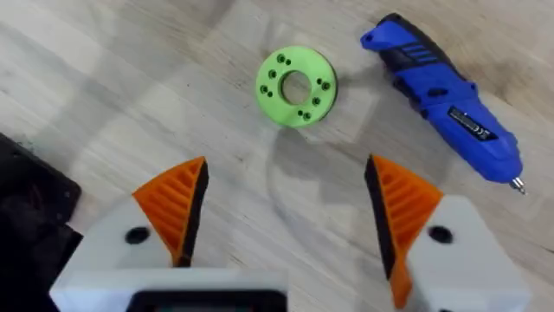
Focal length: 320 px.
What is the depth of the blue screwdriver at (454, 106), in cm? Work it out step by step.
Real size ≈ 20.4 cm
Opposite edges: (377, 24), (520, 177)
Apparent size = √((520 − 377)² + (177 − 24)²) = 209 px
Distance from the camera = focal length × real size / apparent size = 320 × 20.4 / 209 = 31.2 cm
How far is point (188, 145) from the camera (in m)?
0.411
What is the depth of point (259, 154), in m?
0.394
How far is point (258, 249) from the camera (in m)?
0.422
